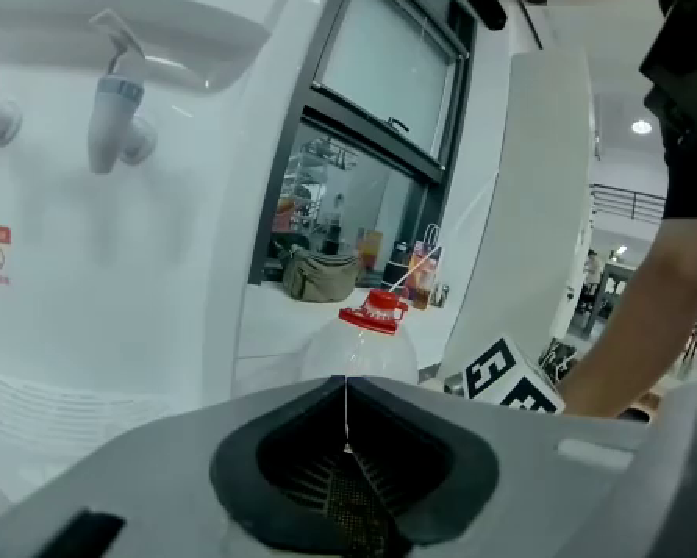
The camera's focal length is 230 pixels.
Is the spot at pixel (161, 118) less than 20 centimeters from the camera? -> Yes.
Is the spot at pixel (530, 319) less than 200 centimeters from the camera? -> Yes.
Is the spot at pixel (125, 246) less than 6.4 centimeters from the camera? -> No.
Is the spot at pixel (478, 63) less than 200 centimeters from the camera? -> Yes.
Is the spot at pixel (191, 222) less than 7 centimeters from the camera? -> No.
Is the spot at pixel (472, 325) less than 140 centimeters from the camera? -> Yes.
